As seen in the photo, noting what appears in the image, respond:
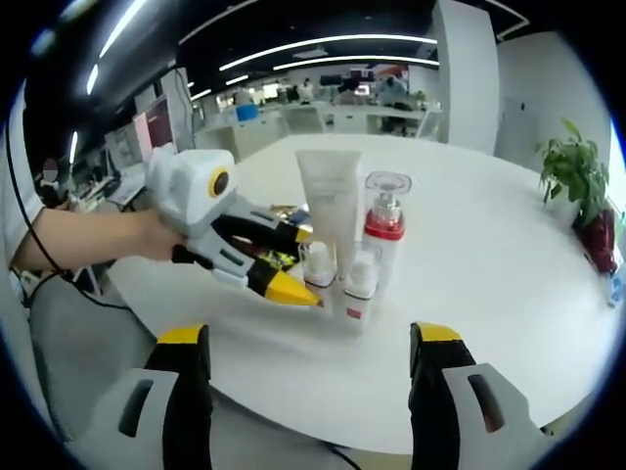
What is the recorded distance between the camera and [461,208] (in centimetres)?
39.3

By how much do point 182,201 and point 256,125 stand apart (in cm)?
272.4

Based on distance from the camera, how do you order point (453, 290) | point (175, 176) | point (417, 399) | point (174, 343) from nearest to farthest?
point (417, 399) → point (174, 343) → point (175, 176) → point (453, 290)

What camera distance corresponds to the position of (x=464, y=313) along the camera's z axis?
0.689 feet

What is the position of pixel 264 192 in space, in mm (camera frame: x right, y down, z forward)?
(-123, -121, 556)

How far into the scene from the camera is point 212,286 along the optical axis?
310 millimetres

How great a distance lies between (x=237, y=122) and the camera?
255.2cm

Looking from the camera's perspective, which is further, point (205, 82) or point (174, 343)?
point (205, 82)

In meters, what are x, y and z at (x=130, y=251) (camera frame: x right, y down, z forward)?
(-0.220, 0.018, 0.185)

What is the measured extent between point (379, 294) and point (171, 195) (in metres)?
0.234

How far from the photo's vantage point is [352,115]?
6.713 feet

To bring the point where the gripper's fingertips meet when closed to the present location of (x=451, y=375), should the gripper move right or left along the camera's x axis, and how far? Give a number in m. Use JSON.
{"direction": "right", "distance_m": 0.042}

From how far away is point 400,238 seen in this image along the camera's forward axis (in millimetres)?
174

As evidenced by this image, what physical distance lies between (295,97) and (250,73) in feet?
4.009

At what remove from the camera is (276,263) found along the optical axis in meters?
0.331

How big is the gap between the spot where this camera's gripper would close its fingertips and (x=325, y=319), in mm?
127

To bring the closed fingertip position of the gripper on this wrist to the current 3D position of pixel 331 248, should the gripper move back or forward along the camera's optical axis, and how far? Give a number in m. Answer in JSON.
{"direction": "forward", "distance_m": 0.056}

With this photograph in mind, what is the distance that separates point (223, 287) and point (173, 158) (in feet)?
0.740

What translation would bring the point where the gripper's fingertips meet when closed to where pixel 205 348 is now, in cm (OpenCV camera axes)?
(-6.5, 0.2, -4.1)

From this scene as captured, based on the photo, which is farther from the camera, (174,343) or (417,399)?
(174,343)

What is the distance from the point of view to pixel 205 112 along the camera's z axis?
12.276ft

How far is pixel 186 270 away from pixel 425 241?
447mm

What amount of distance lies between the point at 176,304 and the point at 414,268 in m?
0.389

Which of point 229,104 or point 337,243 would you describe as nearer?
point 337,243

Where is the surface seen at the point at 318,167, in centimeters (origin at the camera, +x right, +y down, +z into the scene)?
(0.8, -6.2, 18.1)

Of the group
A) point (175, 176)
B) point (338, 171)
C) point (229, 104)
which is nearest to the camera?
point (175, 176)

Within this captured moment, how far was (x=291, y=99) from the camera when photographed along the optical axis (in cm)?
387.4
